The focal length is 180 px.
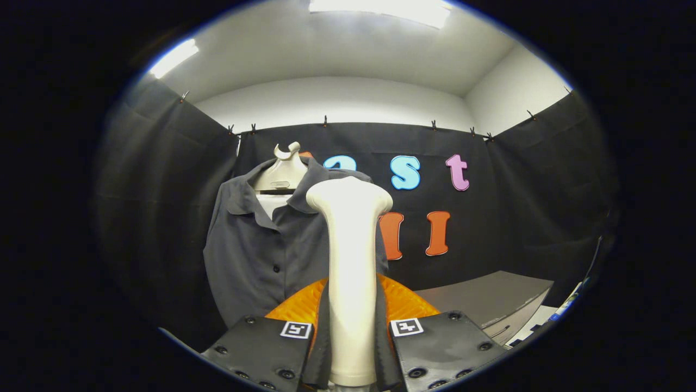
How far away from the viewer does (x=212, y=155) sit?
2.848ft

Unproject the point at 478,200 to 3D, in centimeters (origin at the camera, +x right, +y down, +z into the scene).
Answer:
(95.7, -2.3, 112.3)

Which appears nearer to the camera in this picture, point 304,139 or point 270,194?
point 270,194

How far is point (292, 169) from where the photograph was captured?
0.42 metres

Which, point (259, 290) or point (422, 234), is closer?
point (259, 290)

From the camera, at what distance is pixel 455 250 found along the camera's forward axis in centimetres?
107.6

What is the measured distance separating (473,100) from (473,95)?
9.9 centimetres

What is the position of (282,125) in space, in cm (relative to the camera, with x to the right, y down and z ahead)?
(-59.4, -74.2, 126.7)

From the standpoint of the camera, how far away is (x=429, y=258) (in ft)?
3.52

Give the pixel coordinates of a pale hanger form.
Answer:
(282, 171)

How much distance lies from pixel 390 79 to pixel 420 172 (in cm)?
174.9

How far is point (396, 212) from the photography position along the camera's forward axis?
1110 mm

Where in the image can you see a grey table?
(490, 296)

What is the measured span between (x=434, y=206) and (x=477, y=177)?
50.6 cm

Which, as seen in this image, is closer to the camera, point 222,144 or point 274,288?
point 274,288

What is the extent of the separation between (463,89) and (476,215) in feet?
7.22

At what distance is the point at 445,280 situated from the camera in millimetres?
1047

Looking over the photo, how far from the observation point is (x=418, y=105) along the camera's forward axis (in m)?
1.68

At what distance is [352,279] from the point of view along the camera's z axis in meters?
0.11
